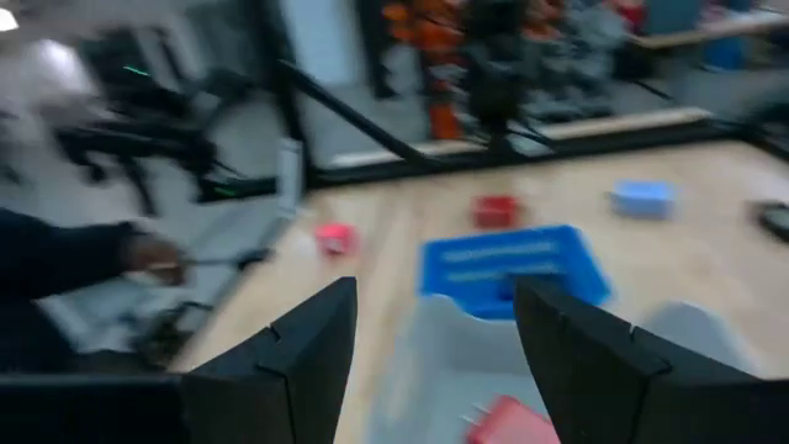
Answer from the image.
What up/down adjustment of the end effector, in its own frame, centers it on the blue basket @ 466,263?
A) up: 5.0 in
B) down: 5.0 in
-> B
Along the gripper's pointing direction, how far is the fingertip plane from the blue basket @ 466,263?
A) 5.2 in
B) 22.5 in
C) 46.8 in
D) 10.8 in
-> D
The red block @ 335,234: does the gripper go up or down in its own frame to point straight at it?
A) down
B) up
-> A
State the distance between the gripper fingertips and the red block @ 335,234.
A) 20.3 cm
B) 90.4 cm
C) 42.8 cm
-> C
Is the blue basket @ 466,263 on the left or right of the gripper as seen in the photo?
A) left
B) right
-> B
